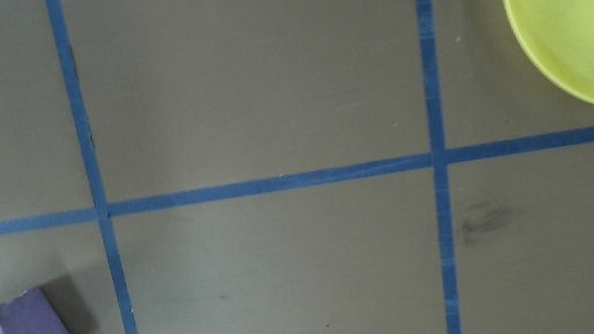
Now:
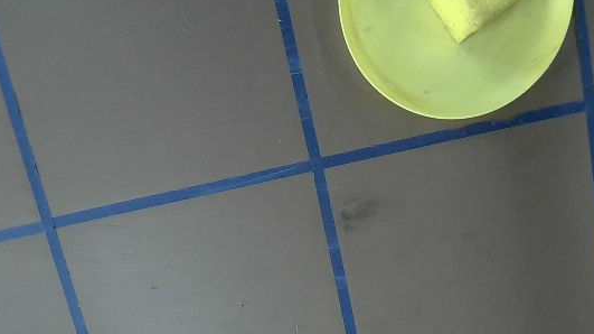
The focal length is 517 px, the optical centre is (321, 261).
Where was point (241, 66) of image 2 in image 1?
[354, 26]
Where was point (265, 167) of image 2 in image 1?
[373, 158]
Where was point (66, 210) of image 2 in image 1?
[124, 195]
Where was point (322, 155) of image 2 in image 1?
[448, 146]
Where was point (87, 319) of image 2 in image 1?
[141, 327]
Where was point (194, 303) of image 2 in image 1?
[269, 318]
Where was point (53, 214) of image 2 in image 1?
[108, 199]
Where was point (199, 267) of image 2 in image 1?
[279, 275]
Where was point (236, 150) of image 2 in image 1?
[338, 134]
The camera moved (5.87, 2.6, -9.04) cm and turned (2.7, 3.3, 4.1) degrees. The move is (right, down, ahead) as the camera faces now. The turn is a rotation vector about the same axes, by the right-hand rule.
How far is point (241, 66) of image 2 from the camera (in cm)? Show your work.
Same point in image 1: (354, 26)
Lens distortion: small
With the camera's turn undone = (354, 26) rotated by (-2.7, -3.3, -4.1) degrees = (308, 54)
Parallax in x = 308 - 241 = 67 px
Pixels from centre = 308 - 321 = -13 px
Depth = (focal length * move right - pixels from centre * move ahead) / parallax = (517 * 5.87 - (-13) * (-9.04)) / 67 = (3034.79 - 117.52) / 67 = 2917.27 / 67 = 43.5 cm
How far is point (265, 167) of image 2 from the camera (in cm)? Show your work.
Same point in image 1: (373, 158)
Lens distortion: small
With the camera's turn undone = (373, 158) rotated by (-2.7, -3.3, -4.1) degrees = (336, 181)
Parallax in x = 336 - 265 = 71 px
Pixels from centre = 336 - 321 = 15 px
Depth = (focal length * move right - pixels from centre * move ahead) / parallax = (517 * 5.87 - 15 * (-9.04)) / 71 = (3034.79 - (-135.6)) / 71 = 3170.39 / 71 = 44.7 cm
